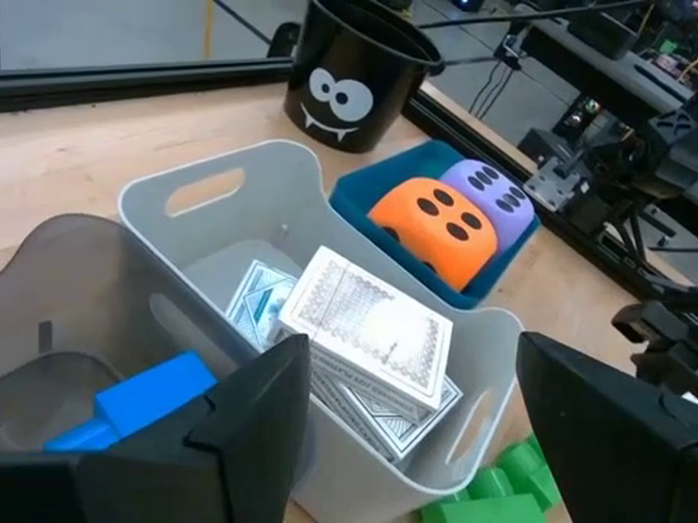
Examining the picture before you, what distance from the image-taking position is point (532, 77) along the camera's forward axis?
3.670 m

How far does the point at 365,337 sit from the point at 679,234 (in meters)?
0.854

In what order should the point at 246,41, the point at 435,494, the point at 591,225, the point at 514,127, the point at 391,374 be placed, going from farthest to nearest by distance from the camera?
the point at 514,127, the point at 246,41, the point at 591,225, the point at 391,374, the point at 435,494

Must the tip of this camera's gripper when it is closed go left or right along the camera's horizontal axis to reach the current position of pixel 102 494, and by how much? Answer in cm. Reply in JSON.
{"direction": "left", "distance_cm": 3.4}

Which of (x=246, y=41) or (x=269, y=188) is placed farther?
(x=246, y=41)

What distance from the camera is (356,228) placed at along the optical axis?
1.021 ft

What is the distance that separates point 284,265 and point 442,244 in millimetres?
113

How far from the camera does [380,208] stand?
1.026 ft

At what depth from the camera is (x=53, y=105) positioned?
1.162 ft

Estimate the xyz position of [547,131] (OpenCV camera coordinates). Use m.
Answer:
(1.428, -0.936, 3.337)

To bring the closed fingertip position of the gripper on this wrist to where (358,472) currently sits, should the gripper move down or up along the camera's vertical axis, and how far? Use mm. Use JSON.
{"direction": "down", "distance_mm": 64}

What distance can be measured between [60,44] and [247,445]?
7.601ft

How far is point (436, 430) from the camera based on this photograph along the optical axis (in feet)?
0.853

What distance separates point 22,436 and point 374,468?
15.3cm

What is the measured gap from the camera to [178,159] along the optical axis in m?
0.377

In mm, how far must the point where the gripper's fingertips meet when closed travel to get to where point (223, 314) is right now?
103

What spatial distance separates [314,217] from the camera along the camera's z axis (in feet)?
1.058

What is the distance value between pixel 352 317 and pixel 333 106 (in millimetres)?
273

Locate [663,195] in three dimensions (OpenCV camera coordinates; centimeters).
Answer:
(34.3, -7.2, 49.8)

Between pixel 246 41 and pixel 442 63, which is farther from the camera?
pixel 246 41

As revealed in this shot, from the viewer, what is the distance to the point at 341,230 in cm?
31.4

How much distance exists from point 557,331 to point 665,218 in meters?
0.595

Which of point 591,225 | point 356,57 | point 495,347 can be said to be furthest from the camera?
point 591,225

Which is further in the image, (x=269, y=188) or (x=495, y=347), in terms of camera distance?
(x=269, y=188)

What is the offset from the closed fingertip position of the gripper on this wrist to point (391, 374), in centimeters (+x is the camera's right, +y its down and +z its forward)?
(0.7, 3.6, 12.6)

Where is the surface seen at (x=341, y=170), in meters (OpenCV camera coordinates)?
(-0.008, -0.089, 0.467)

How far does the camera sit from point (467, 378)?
0.282 metres
